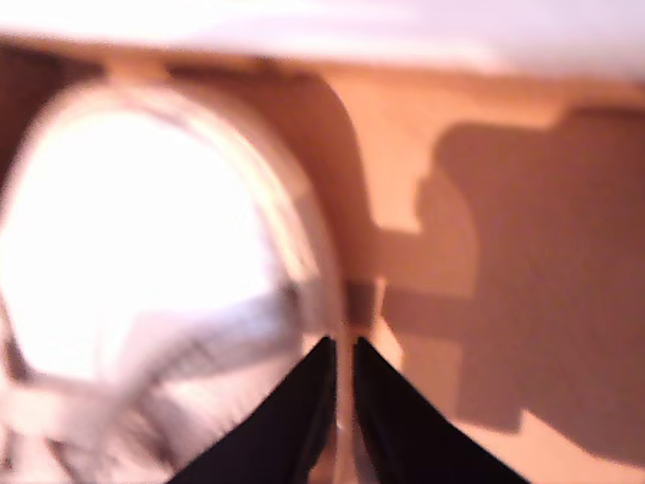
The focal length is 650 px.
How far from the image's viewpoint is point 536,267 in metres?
0.15

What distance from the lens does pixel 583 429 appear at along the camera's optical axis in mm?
148

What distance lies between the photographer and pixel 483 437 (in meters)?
0.16

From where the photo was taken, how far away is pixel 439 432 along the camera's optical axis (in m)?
0.09

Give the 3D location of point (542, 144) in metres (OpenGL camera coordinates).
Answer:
(0.049, 0.022, -0.145)

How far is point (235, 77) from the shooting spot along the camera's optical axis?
0.551 feet

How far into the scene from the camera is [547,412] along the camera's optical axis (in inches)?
5.92

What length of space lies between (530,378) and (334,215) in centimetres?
5.9

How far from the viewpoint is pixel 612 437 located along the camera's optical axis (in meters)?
0.15

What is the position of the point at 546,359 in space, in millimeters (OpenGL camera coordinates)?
(51, -27, -149)

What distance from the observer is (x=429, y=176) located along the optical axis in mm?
153

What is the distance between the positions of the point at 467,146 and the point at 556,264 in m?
0.03

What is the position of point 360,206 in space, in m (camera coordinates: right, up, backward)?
(0.009, 0.009, -0.160)

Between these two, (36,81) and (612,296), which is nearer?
(612,296)

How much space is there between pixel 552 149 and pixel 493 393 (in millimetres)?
58

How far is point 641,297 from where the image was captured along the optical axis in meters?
0.14

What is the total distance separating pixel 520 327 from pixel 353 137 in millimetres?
59
